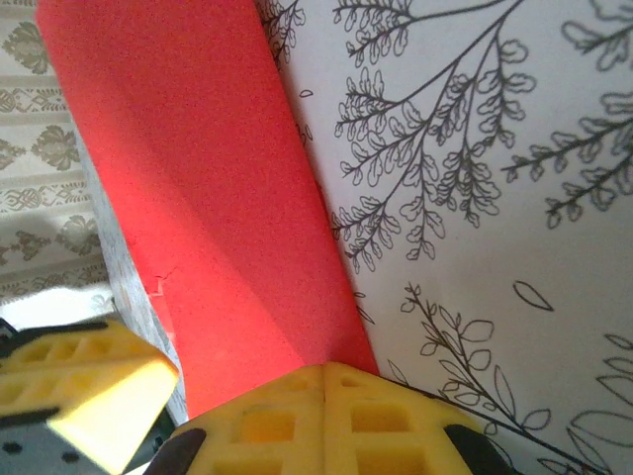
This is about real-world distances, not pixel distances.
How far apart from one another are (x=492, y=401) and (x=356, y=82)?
59mm

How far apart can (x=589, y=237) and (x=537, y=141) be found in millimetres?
13

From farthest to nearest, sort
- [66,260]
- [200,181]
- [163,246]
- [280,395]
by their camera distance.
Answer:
[66,260], [163,246], [200,181], [280,395]

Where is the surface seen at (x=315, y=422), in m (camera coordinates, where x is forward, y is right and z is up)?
(0.065, -0.001, -0.031)

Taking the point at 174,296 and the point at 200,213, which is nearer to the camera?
the point at 200,213

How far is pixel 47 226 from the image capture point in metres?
0.599

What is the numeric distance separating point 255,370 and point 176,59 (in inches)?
3.51

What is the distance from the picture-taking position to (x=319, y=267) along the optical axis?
8.8 centimetres

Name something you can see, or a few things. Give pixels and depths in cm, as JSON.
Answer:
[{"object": "paper", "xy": [198, 198], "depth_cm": 10.6}]

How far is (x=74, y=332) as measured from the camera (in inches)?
6.43

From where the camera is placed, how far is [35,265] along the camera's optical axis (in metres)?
0.598

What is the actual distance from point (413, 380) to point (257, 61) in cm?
7.5

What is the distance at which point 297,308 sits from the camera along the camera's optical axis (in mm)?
95

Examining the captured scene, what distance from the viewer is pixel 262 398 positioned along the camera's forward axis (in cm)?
7.3

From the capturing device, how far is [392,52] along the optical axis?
6.2cm

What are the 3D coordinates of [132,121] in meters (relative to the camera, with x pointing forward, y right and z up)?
(0.114, -0.056, 0.034)

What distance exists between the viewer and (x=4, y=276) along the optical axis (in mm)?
578

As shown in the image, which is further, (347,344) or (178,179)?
(178,179)
